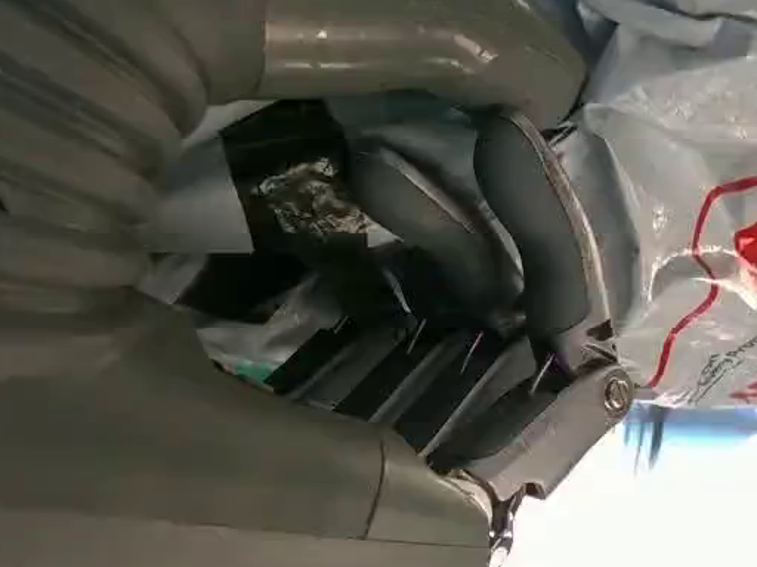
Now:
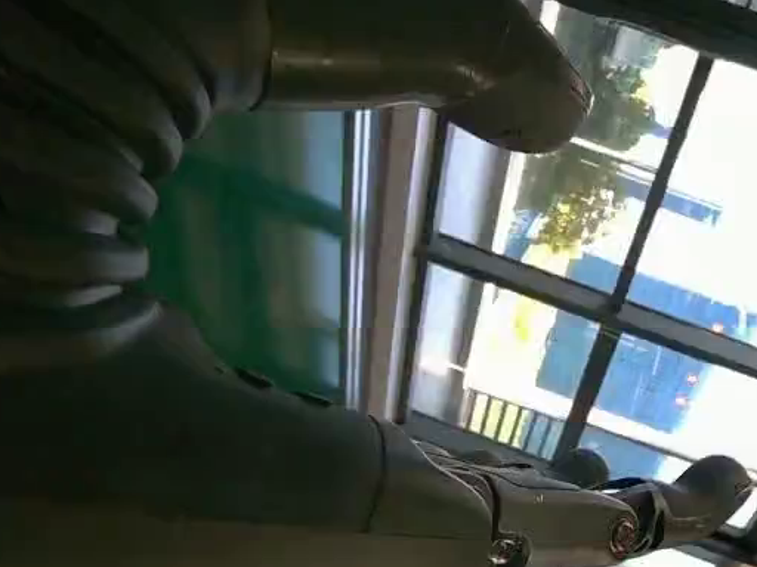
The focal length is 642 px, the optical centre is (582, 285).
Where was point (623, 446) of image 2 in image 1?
hidden
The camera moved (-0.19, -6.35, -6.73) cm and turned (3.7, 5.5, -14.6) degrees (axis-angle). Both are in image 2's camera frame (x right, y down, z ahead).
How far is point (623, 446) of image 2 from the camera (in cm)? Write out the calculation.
In image 1: hidden, so can't triangulate
Depth by eye ≈ 382.8 cm
